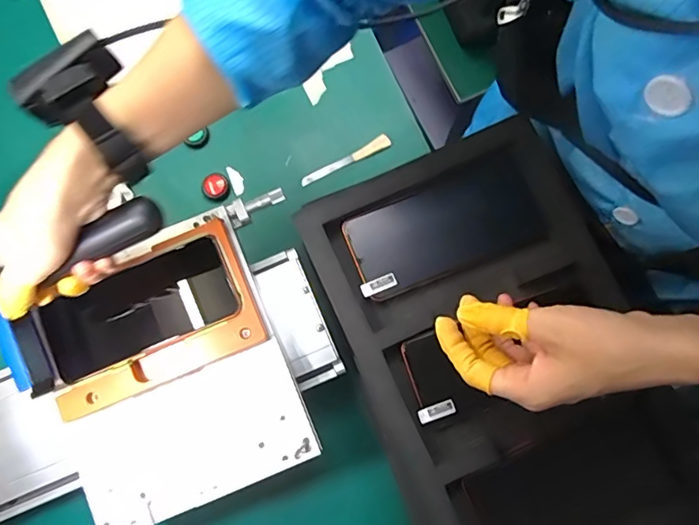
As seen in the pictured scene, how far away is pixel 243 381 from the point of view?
0.439 meters

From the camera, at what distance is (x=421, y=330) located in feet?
1.351

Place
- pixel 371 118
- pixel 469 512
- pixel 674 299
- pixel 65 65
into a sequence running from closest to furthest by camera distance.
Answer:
pixel 65 65 < pixel 469 512 < pixel 674 299 < pixel 371 118

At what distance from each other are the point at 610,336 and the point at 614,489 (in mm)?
184

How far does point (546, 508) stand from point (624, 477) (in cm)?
6.6

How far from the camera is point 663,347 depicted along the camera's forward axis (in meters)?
0.276

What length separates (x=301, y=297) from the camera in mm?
477

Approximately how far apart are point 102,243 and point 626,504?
0.437m

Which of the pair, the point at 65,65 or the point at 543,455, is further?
the point at 543,455

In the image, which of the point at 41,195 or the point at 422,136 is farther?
the point at 422,136

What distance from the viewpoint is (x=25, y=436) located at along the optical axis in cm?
44.9

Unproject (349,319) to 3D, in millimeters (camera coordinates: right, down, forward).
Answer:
(0, 46, 406)

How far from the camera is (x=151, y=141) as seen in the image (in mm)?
339

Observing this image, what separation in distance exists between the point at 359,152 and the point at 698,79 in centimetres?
40.8

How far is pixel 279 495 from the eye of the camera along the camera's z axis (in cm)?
54.4

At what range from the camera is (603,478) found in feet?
1.304

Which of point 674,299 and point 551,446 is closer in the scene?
point 551,446

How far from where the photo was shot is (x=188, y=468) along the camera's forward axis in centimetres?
43.0

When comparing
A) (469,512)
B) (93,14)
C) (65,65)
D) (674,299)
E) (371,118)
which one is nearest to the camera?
(65,65)

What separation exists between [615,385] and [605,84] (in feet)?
0.540

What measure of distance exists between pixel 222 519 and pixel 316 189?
0.375 m

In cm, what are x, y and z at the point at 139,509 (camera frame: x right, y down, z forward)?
(-17.8, 20.9, 42.3)

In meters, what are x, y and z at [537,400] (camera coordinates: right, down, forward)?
(0.114, 0.084, 0.306)
